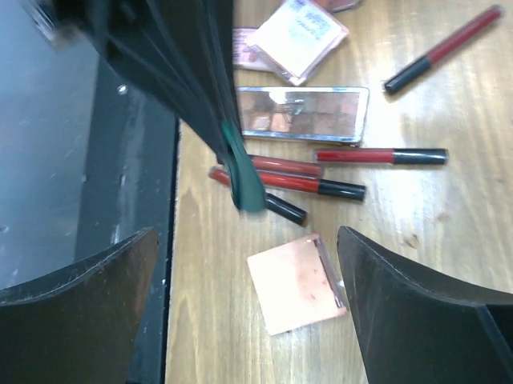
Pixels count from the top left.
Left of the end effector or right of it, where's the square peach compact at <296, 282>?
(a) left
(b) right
b
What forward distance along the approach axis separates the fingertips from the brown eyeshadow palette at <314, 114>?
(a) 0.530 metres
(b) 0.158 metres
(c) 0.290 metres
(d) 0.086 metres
b
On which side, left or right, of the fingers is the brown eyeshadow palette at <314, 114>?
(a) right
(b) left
a
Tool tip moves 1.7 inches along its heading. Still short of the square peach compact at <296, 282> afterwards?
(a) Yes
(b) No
b
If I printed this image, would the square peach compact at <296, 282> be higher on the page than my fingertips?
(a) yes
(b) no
b
